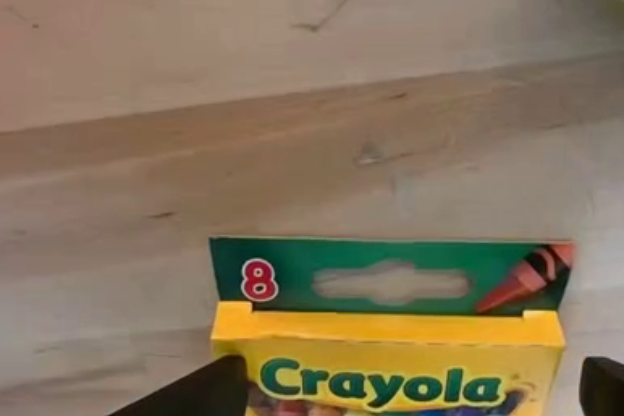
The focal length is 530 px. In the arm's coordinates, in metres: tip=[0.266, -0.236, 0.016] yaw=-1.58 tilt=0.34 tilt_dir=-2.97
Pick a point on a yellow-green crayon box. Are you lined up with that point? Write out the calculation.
Yellow-green crayon box: at (403, 379)
Where the gripper would land: (414, 377)
Gap right in the picture ≈ -0.003 m
Gap up in the picture ≈ 0.005 m
Picture right, in the arm's axes = (cos(yaw), sin(yaw)) = (cos(-1.58), sin(-1.58)) = (-0.009, -1.000)
Picture up, in the arm's axes = (-sin(yaw), cos(yaw)) = (1.000, -0.009)
Move = gap right × picture right + gap up × picture up = -0.003 × (-0.009, -1.000) + 0.005 × (1.000, -0.009) = (0.005, 0.003) m
Goal = tip + move = (0.266, -0.236) + (0.005, 0.003) = (0.271, -0.233) m
Length of the move = √(0.005² + 0.003²) = 0.006 m
Lined up (within 0.02 m)? 0.006 < 0.02, so yes
